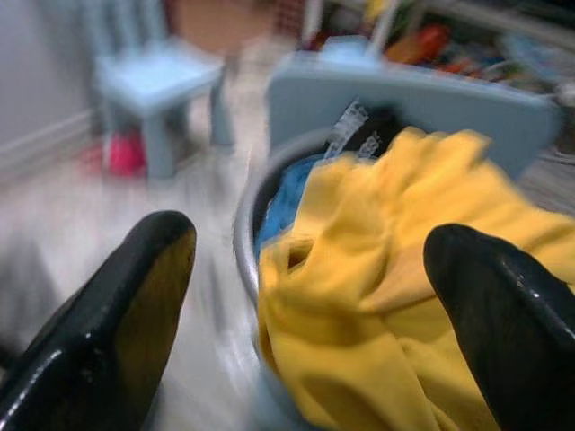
### What depth does the camera see the surface at [13, 276] at? I need it in m. Roughly is fine.
0.88

### Need depth of the surface at [181, 400] from the camera. I need it in m. Roughly is fine.
0.76

### For the surface at [149, 96] and the surface at [244, 364], which is farther from the camera?
surface at [149, 96]

### hey which is further back, the surface at [30, 322] or the surface at [482, 222]
surface at [30, 322]

### Check whether the distance from the camera to the surface at [519, 311] exceeds 0.051 metres. (yes/no)
Yes

### Calculate the distance from the surface at [519, 311] to the surface at [30, 322]. I need it in m. Roughly is fine.
1.02

